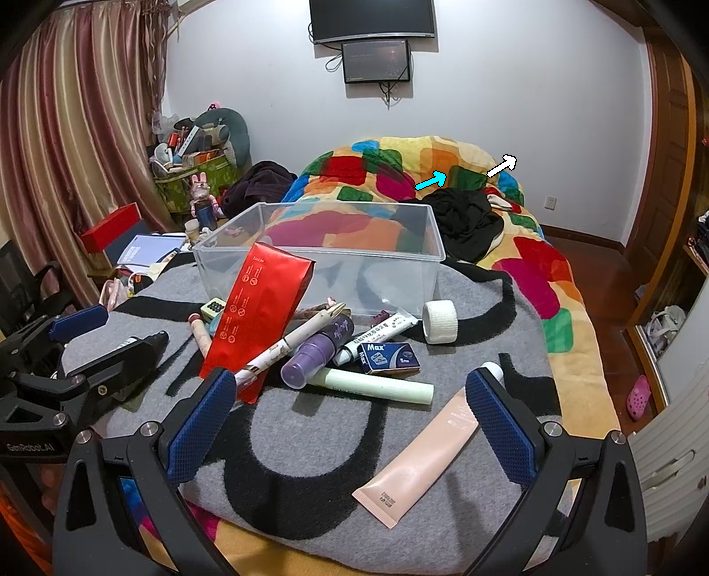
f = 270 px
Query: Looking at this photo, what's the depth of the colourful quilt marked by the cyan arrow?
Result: Around 0.826 m.
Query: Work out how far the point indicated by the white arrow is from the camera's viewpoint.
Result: Around 1.401 m.
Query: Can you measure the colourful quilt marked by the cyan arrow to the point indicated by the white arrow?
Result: Around 1.075 m.
